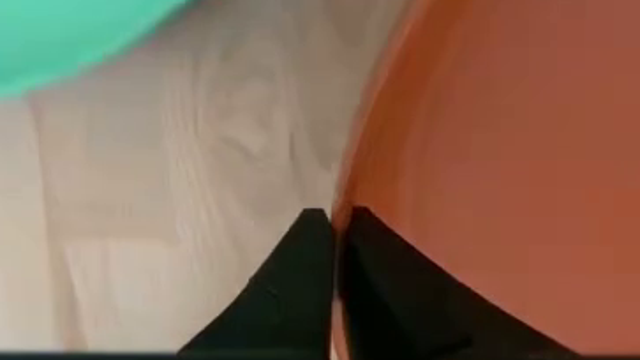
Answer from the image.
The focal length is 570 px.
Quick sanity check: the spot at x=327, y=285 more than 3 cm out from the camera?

yes

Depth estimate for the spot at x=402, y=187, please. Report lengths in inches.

5.1 in

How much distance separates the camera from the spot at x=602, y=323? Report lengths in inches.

6.1 in

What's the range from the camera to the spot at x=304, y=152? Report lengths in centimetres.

21.2 cm

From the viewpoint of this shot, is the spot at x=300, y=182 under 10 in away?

yes

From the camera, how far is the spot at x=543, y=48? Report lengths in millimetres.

124 mm

